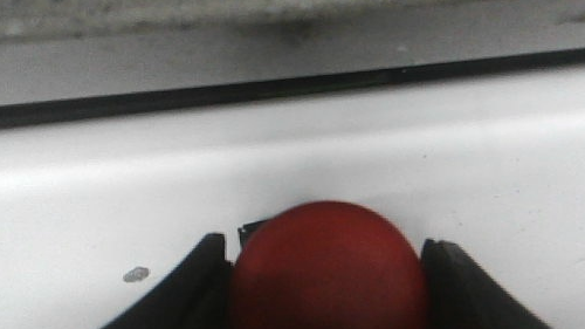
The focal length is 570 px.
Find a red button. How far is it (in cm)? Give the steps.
Location: (330, 303)
Endpoints: (231, 309), (426, 309)
Size in pixels = 426 - 231 = 195 px
Real size ≈ 3.6 cm
Distance from the camera = focal length × real size / size in pixels = 570 × 3.6 / 195 = 10.5 cm
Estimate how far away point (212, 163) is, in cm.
18.6
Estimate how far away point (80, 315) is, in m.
0.18
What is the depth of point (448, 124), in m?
0.19
